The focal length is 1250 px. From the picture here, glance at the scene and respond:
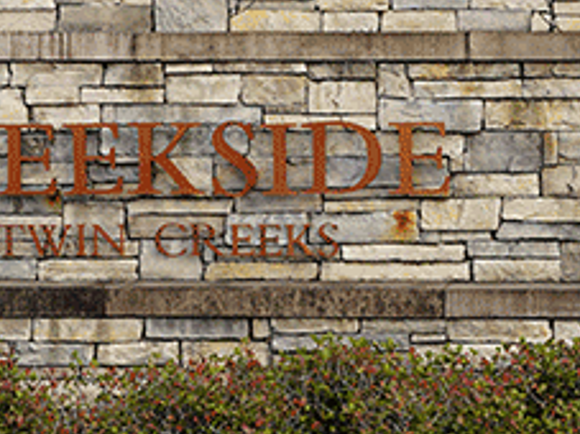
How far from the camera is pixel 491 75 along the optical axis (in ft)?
27.2

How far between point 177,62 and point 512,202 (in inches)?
92.7

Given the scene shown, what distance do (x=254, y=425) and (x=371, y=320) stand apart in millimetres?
1993

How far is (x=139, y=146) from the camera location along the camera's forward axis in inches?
319

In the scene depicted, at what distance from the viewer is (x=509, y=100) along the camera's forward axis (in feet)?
27.3

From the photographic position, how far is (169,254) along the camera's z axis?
26.9 ft

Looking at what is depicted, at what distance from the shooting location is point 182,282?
8225 mm

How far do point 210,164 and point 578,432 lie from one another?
114 inches

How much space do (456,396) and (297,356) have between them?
913 millimetres

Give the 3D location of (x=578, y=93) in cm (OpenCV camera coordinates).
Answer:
(184, -81, 836)

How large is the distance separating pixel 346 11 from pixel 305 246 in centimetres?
164

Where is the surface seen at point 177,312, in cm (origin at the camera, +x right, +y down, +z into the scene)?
(-71, 61, 799)

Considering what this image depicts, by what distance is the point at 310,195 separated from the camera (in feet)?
27.2

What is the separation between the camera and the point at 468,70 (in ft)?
27.2

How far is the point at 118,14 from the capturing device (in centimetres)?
846

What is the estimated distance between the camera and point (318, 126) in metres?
8.20

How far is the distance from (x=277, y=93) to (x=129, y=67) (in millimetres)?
979

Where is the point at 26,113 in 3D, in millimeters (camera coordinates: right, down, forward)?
(-1713, -671, 8031)
